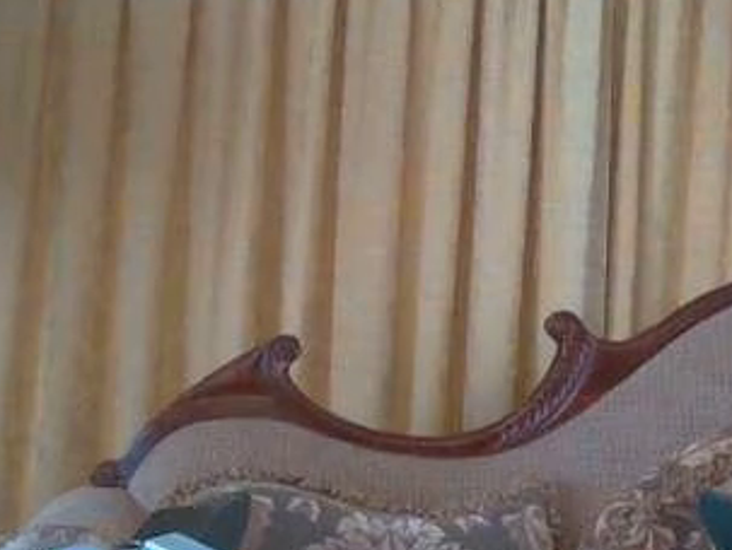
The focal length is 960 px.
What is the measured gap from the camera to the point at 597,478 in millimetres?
1797

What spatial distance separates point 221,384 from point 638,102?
132.3cm

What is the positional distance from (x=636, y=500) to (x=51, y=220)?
1522 millimetres

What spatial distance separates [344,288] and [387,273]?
0.114 m

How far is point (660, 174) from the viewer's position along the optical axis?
2.455 metres

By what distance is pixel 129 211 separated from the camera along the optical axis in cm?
236.4

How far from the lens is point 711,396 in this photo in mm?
1831

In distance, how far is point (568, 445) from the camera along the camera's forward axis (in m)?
1.850

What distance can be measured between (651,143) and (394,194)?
2.239 feet

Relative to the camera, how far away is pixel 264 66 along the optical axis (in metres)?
2.377

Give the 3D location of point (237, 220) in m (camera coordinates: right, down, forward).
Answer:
(-0.311, -0.134, 2.369)

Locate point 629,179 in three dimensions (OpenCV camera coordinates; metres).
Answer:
(0.683, -0.248, 2.430)

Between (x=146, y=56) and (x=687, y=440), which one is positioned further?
(x=146, y=56)

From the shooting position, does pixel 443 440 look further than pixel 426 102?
No

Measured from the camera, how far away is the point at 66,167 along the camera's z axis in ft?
7.725

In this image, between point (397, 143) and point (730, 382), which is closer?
point (730, 382)

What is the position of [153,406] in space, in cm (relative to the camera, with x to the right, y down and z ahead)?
(-51.8, 32.3, 236.8)

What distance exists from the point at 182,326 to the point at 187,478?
2.312 ft

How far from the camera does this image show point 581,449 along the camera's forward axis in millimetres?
1842

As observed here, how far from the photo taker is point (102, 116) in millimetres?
2358

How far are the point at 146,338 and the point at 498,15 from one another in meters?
1.191
